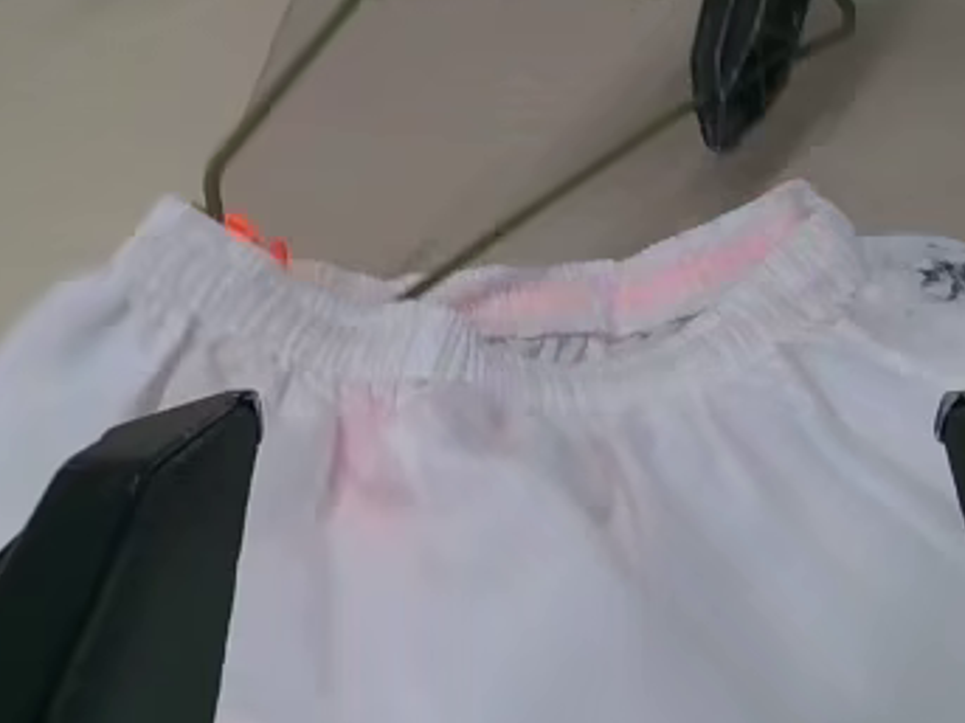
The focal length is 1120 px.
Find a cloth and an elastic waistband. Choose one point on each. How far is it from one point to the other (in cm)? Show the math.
Cloth: pixel (617, 687), depth ≈ 24.8 cm
Elastic waistband: pixel (699, 302), depth ≈ 33.3 cm
Difference in the image plane ≈ 9.8 cm
Depth difference = 33.3 − 24.8 = 8.5 cm
Total distance = √(difference in the image plane² + depth difference²) = √(9.8² + 8.5²) = 13.0 cm
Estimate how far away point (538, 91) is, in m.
0.466
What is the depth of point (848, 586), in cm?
25.3
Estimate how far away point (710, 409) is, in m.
0.299
